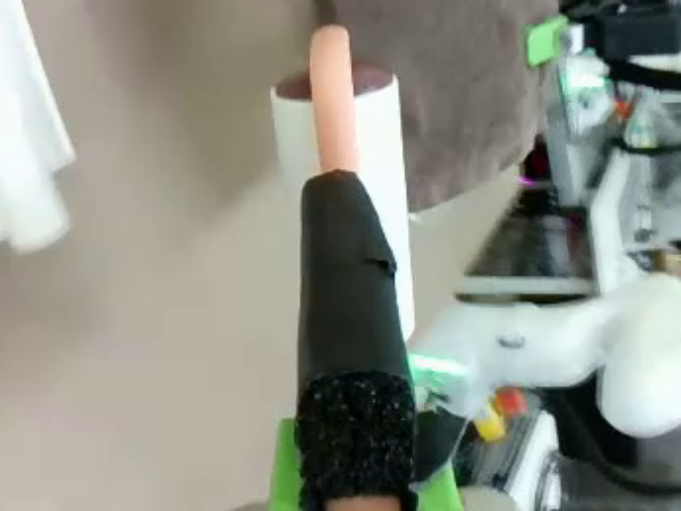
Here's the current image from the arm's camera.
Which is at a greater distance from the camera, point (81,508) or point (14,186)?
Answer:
point (81,508)
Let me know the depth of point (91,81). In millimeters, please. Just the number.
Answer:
387
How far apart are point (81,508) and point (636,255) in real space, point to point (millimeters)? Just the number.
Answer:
2452
